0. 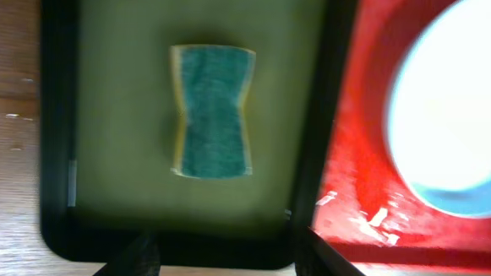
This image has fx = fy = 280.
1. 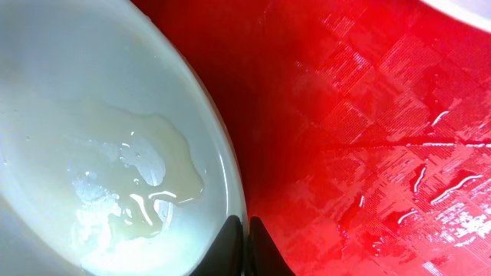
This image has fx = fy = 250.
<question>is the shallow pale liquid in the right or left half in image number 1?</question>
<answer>Left.</answer>
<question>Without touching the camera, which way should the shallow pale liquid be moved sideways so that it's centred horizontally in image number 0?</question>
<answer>Right.</answer>
